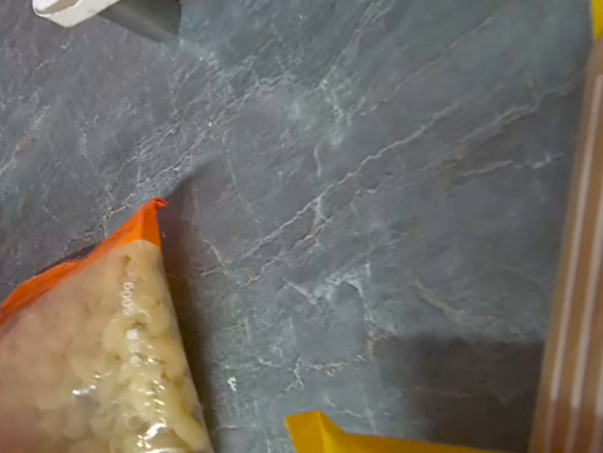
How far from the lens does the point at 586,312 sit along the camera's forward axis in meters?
0.151

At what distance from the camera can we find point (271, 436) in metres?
0.223

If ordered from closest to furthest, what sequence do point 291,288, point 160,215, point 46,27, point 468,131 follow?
point 468,131 → point 291,288 → point 160,215 → point 46,27

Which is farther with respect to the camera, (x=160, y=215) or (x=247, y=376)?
(x=160, y=215)

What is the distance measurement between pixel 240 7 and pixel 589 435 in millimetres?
211

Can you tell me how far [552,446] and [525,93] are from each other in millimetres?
96

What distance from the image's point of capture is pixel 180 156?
0.282 metres

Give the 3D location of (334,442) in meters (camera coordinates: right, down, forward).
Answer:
(0.008, 0.055, 0.160)

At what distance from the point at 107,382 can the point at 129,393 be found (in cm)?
1.3

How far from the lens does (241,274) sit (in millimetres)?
246

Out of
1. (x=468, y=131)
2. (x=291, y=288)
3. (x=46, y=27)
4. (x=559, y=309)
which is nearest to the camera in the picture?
(x=559, y=309)

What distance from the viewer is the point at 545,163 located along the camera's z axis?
185 millimetres

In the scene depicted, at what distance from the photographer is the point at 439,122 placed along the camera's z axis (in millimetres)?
206

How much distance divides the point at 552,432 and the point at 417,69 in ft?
0.386

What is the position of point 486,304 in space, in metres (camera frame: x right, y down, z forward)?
(0.053, 0.022, 0.187)

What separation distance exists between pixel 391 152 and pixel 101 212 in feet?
0.573

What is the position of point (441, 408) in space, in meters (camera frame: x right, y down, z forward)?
(0.041, 0.053, 0.189)

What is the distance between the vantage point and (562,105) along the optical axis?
7.30 inches

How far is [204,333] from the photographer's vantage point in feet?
0.828

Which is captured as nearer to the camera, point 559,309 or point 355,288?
point 559,309

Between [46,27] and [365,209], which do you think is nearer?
[365,209]

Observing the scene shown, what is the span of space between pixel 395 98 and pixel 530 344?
0.090 m

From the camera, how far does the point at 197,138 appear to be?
0.906ft
